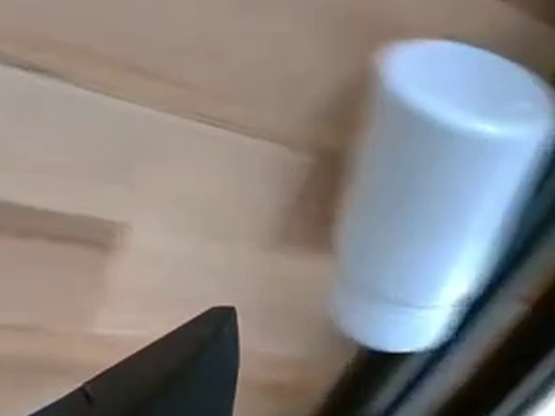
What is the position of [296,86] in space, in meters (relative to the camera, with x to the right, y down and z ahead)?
(0.005, -0.026, 0.136)

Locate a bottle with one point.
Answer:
(435, 224)

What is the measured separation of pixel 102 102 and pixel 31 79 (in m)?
0.014

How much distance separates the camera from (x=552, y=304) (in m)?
0.171

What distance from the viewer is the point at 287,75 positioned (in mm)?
134

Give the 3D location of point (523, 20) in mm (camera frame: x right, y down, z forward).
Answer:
(54, -42, 131)

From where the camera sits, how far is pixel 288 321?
0.608 ft

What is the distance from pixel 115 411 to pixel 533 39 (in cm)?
11.7

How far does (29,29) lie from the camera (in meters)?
0.123

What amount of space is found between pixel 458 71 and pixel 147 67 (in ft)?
0.211

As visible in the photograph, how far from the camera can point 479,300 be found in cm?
16.9

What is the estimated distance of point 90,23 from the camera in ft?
0.406

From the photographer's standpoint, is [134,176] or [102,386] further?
[134,176]

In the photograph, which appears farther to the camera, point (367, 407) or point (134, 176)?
point (367, 407)

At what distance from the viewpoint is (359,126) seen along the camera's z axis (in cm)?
14.4

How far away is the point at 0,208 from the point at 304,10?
0.082 metres

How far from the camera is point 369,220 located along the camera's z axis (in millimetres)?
144

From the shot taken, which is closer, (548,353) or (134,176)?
(134,176)
